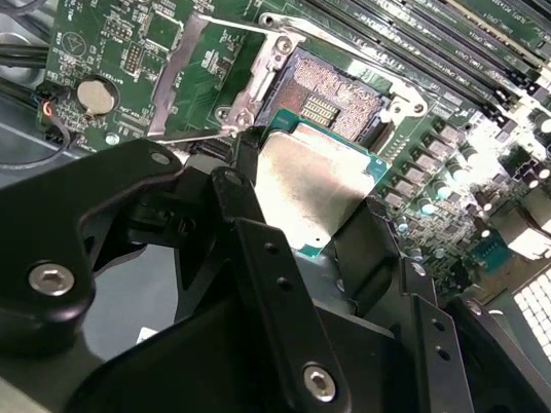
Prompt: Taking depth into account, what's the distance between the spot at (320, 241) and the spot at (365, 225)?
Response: 2.4cm or so.

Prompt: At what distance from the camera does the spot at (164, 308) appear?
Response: About 19.8cm.

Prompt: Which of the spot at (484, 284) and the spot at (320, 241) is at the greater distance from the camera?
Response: Looks like the spot at (484, 284).

